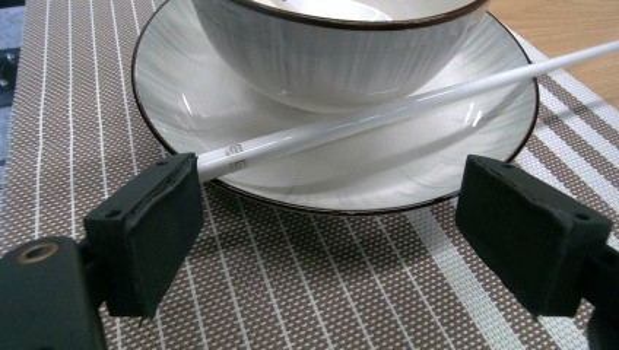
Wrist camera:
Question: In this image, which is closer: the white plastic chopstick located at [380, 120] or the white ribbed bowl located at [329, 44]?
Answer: the white ribbed bowl

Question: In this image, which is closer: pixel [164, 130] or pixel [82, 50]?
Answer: pixel [164, 130]

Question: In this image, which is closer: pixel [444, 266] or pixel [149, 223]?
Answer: pixel [149, 223]

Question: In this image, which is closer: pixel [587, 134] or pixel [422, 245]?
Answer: pixel [422, 245]

